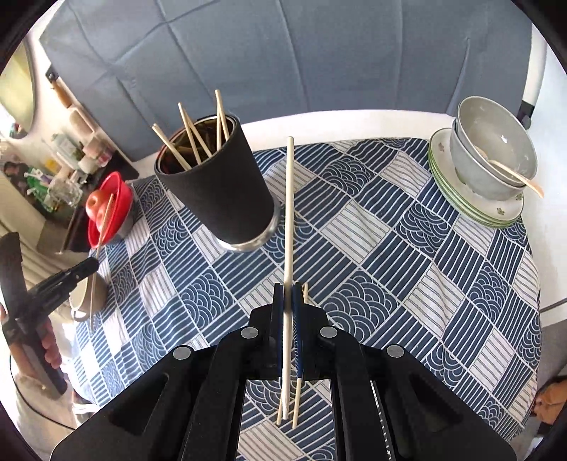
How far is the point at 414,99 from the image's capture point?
0.344 m

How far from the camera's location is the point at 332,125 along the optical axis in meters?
0.416

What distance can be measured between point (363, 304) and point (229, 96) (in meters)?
0.468

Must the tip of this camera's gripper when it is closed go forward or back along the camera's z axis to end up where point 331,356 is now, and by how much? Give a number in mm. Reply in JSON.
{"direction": "back", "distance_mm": 58}

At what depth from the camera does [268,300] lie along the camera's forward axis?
0.279 m

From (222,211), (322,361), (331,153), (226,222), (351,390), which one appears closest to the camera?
(351,390)

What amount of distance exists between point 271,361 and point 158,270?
1.145 ft

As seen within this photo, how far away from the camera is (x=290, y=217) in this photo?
0.452 ft

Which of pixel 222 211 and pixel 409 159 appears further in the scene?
pixel 409 159

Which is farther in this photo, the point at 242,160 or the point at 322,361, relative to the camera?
the point at 242,160

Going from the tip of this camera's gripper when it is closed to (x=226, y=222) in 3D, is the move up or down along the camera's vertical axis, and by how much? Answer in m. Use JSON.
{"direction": "up", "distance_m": 0.053}

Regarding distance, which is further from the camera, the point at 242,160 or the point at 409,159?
the point at 409,159

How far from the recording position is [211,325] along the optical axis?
27.8cm

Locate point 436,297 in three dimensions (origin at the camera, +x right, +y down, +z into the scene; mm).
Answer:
(196, 79, 221)

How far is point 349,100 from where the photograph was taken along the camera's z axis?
1.269 feet

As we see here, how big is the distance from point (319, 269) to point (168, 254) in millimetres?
262

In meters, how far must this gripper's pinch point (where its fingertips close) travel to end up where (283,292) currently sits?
0.013

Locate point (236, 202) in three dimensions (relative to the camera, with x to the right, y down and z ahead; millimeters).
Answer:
(-52, -38, 242)

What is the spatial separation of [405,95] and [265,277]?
46.2 centimetres

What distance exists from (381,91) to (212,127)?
356 millimetres

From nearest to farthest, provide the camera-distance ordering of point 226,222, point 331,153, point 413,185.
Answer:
1. point 226,222
2. point 413,185
3. point 331,153

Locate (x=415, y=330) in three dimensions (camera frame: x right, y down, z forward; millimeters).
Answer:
(164, 116, 216)

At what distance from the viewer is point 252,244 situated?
0.314m

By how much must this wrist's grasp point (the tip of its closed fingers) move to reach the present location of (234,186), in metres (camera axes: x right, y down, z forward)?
(-0.052, -0.089, 0.096)

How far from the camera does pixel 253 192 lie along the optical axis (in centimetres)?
25.7

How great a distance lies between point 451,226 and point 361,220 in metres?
0.149

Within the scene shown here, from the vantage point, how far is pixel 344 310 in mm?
250
